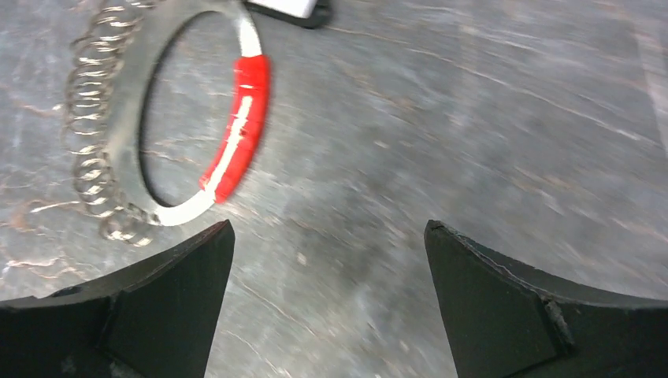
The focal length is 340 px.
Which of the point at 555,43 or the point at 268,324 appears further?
the point at 268,324

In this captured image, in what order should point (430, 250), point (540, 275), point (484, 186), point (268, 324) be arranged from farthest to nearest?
1. point (268, 324)
2. point (484, 186)
3. point (430, 250)
4. point (540, 275)

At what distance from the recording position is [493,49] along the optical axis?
0.532ft

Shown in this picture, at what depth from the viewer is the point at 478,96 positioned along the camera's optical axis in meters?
0.17

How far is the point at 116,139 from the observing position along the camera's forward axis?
194 mm

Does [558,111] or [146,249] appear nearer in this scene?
[558,111]

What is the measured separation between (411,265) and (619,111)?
12.2cm

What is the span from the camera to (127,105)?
7.53 inches

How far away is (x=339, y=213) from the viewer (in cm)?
18.1

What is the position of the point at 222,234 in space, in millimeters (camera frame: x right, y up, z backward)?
(-43, -17, -135)

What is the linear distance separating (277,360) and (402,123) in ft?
0.49

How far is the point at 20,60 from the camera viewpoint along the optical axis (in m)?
0.20

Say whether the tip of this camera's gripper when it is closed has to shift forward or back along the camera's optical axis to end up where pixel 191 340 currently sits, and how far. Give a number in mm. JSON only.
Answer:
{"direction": "back", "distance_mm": 43}

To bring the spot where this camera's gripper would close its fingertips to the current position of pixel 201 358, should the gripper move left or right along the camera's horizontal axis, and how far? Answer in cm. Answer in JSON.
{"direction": "left", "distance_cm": 4.3}

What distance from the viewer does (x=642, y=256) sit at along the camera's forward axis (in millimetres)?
163

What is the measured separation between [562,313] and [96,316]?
87mm

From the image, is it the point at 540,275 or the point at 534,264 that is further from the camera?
the point at 534,264

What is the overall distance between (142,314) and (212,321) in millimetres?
48

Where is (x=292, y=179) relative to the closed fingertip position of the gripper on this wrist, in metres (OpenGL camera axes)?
(-0.020, 0.022, -0.033)

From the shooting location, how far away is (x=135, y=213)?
0.647 feet

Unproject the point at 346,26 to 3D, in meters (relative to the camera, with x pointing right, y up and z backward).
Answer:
(0.007, 0.082, -0.171)

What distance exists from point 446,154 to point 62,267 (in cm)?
23.6

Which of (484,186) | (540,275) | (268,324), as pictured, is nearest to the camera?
(540,275)

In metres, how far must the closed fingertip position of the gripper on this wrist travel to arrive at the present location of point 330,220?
0.03

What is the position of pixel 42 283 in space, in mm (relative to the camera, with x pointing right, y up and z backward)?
(-182, -58, -211)

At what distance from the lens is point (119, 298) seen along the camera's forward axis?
7.2 cm
